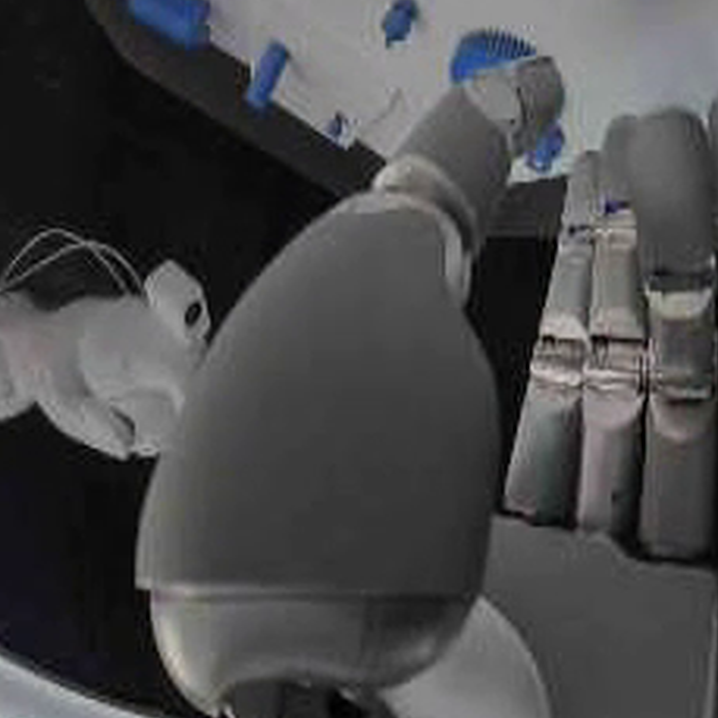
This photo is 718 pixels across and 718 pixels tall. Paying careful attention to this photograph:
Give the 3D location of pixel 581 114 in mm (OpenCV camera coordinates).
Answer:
(107, -98, 176)

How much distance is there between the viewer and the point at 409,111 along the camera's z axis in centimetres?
28.0

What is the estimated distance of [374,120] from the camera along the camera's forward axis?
0.305 metres

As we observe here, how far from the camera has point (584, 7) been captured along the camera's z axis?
11.8 centimetres

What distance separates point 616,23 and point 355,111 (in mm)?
220

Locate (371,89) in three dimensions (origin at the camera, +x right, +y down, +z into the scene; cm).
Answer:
(0.2, -14.1, 26.0)

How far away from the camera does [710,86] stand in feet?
0.356

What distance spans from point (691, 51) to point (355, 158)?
1.457 ft

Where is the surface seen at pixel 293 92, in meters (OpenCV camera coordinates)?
(-0.064, -0.176, 0.336)

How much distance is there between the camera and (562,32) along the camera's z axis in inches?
5.37

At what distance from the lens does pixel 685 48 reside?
10.3cm

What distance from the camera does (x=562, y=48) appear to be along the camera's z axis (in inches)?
5.67

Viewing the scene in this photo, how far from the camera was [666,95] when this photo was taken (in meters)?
0.128

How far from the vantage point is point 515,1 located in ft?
0.447
